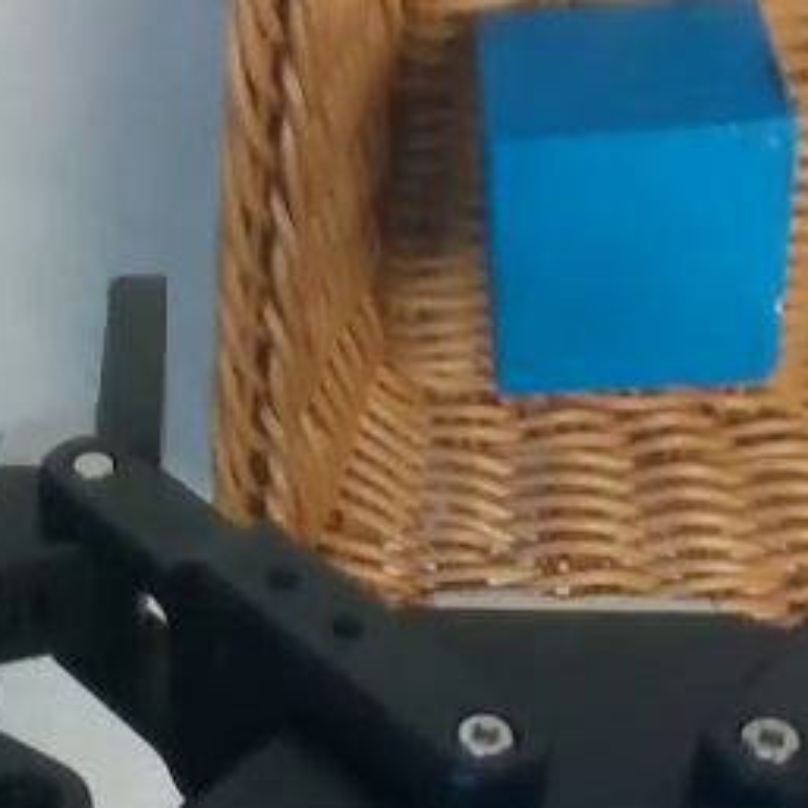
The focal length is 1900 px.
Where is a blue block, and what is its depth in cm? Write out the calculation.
Position in the image: (642, 127)
Edges: (632, 4), (651, 387)
Size in pixels = sqrt((651 - 632)**2 + (387 - 4)**2) = 383 px
Real size ~ 6.8 cm
Depth = focal length * real size / size in pixels = 1900 * 6.8 / 383 = 33.7 cm
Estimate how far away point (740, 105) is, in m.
0.31
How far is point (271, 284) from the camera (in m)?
0.33
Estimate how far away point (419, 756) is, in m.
0.13
